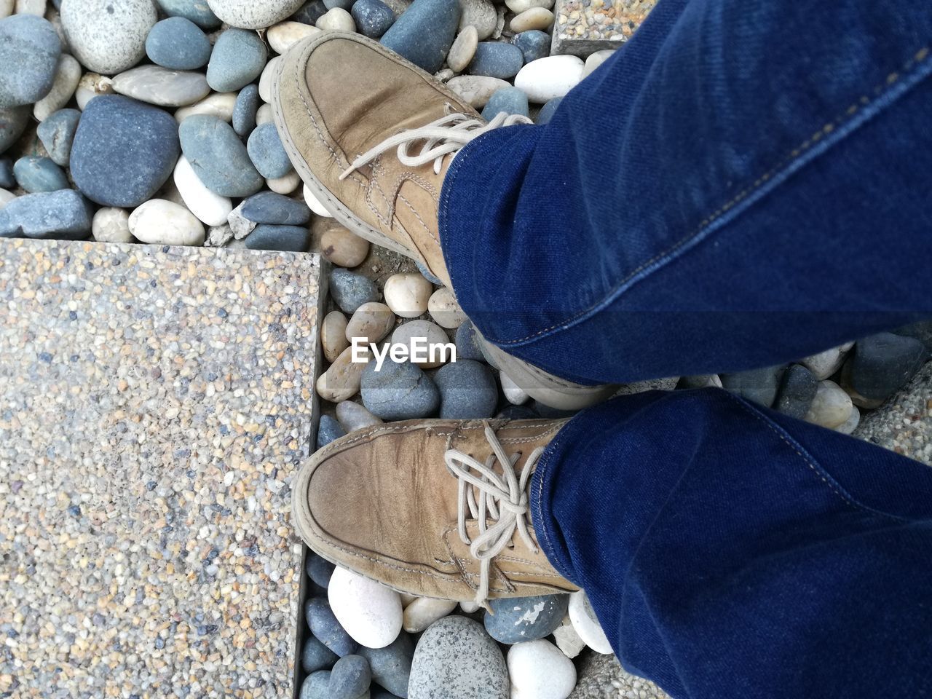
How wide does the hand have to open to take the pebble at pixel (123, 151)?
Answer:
7.3 cm
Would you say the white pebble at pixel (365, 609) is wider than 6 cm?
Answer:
nope
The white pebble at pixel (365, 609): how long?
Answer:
5.9 cm
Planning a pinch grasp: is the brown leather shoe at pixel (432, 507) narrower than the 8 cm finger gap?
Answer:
nope
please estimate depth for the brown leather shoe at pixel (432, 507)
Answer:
57.9 cm
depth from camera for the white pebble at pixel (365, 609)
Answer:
59.2 cm
